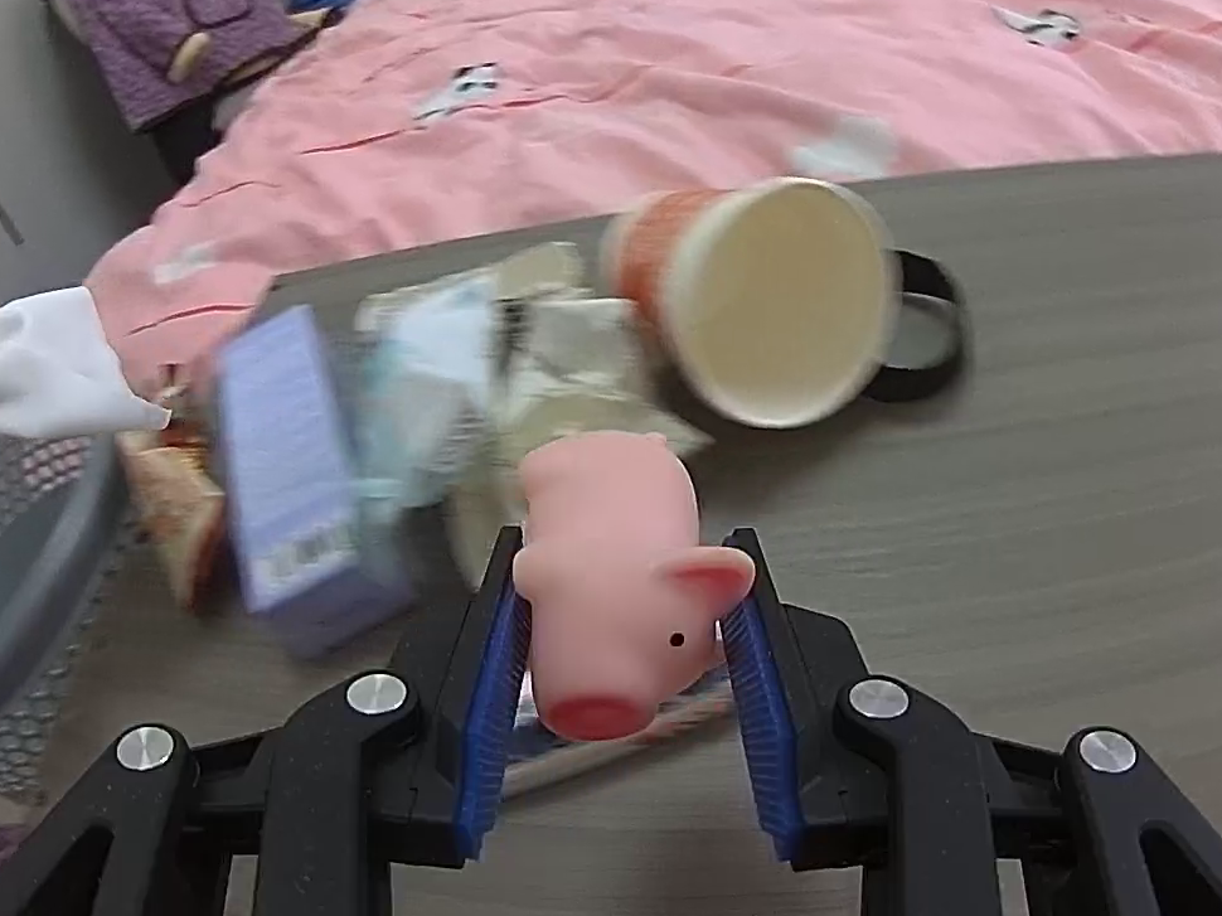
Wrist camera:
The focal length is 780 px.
Operator: If a point cloud filter discards everything beyond a cutoff distance, which of the paper cup or the pink rubber pig could survive while the other is cut?
Robot: The pink rubber pig.
Operator: Scanning this photo from bottom to top, which do you reach first, the paper cup or the pink rubber pig?
Robot: The pink rubber pig.
Operator: Someone says the paper cup is farther from the camera than the pink rubber pig. Are they right?
Robot: Yes.
Operator: Compared with the pink rubber pig, does the paper cup have more room between it and the photo's top edge?
Robot: No.
